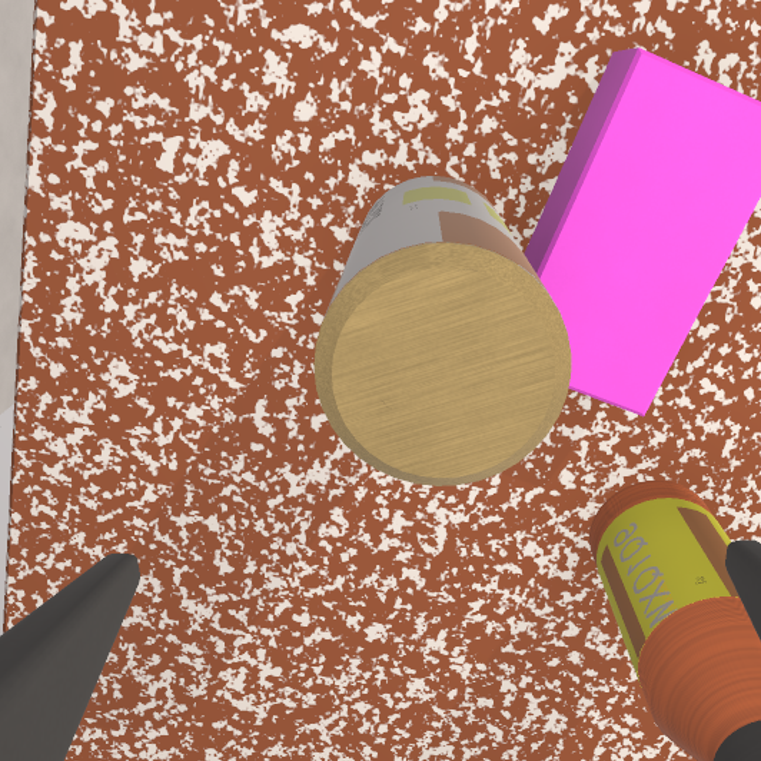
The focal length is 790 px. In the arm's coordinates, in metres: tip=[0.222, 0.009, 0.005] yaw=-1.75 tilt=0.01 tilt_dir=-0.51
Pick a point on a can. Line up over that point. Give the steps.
Can: at (441, 341)
Spot straight below the gripper: (427, 406)
Gap right in the picture ≈ 0.003 m
Gap up in the picture ≈ 0.015 m
Picture right, in the arm's axes = (cos(yaw), sin(yaw)) = (cos(-1.75), sin(-1.75)) = (-0.178, -0.984)
Picture up, in the arm's axes = (-sin(yaw), cos(yaw)) = (0.984, -0.178)
Move = gap right * picture right + gap up * picture up = 0.003 * (-0.178, -0.984) + 0.015 * (0.984, -0.178) = (0.014, -0.006) m
Target = tip + move = (0.222, 0.009) + (0.014, -0.006) = (0.236, 0.003) m
Length of the move = sqrt(0.014^2 + (-0.006)^2) = 0.015 m
Lined up before the move (within 0.02 m)? 0.015 < 0.02, so yes
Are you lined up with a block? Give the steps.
Block: at (650, 218)
Spot straight below the gripper: (427, 406)
Gap right in the picture ≈ 0.071 m
Gap up in the picture ≈ 0.022 m
Picture right, in the arm's axes = (cos(yaw), sin(yaw)) = (cos(-1.75), sin(-1.75)) = (-0.178, -0.984)
Picture up, in the arm's axes = (-sin(yaw), cos(yaw)) = (0.984, -0.178)
Move = gap right * picture right + gap up * picture up = 0.071 * (-0.178, -0.984) + 0.022 * (0.984, -0.178) = (0.009, -0.074) m
Target = tip + move = (0.222, 0.009) + (0.009, -0.074) = (0.231, -0.065) m
Length of the move = sqrt(0.009^2 + (-0.074)^2) = 0.075 m
Lined up (within 0.02 m)? 0.075 >= 0.02, so no
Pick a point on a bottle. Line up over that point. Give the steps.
Bottle: at (693, 632)
Spot straight below the gripper: (427, 406)
Gap right in the picture ≈ 0.078 m
Gap up in the picture ≈ -0.092 m
Picture right, in the arm's axes = (cos(yaw), sin(yaw)) = (cos(-1.75), sin(-1.75)) = (-0.178, -0.984)
Picture up, in the arm's axes = (-sin(yaw), cos(yaw)) = (0.984, -0.178)
Move = gap right * picture right + gap up * picture up = 0.078 * (-0.178, -0.984) + (-0.092) * (0.984, -0.178) = (-0.104, -0.060) m
Target = tip + move = (0.222, 0.009) + (-0.104, -0.060) = (0.118, -0.051) m
Length of the move = sqrt((-0.104)^2 + (-0.060)^2) = 0.120 m
Lined up before the move (within 0.02 m)? 0.120 >= 0.02, so no
